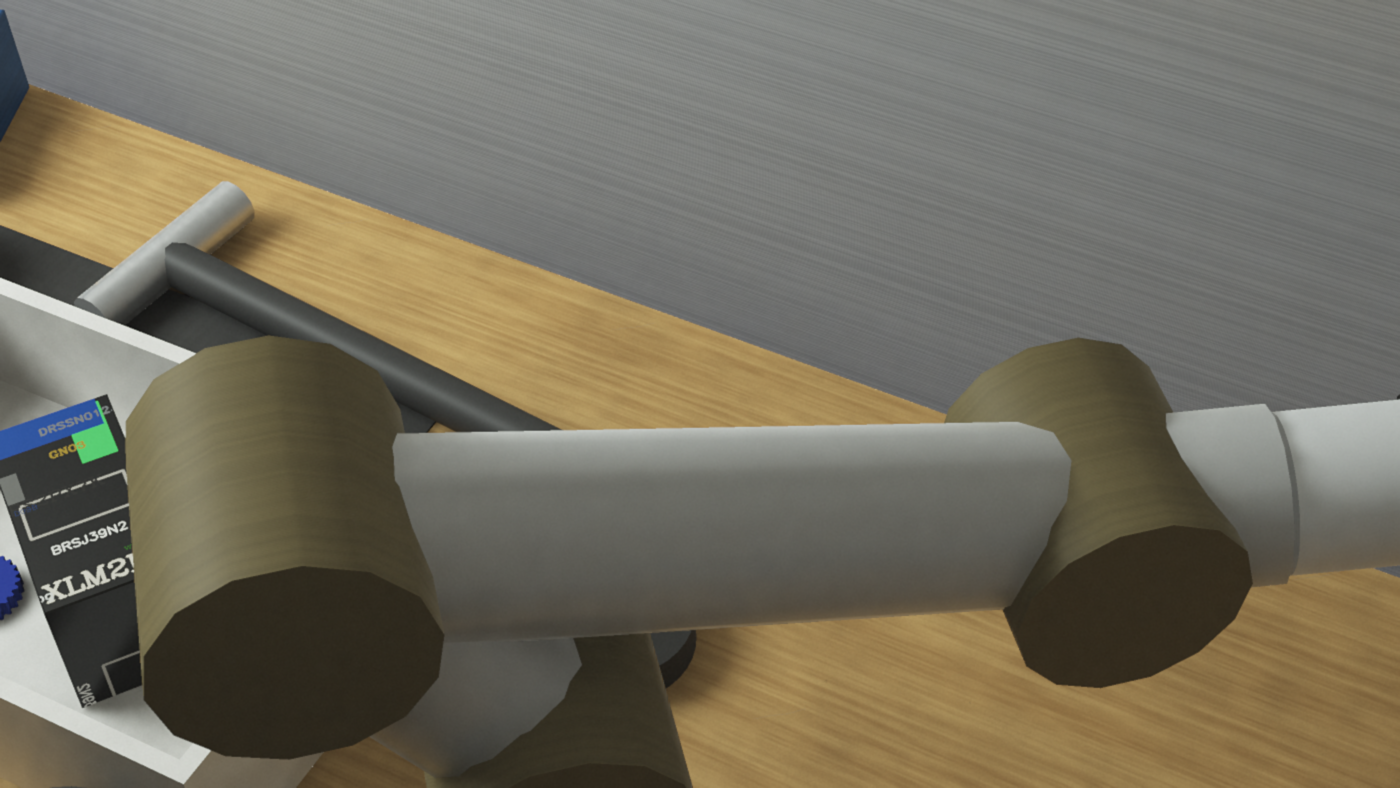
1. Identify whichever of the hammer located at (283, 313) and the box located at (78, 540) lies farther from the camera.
the hammer
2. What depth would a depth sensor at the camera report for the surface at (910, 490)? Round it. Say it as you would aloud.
seventy-nine centimetres
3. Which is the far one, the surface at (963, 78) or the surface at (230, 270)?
the surface at (963, 78)
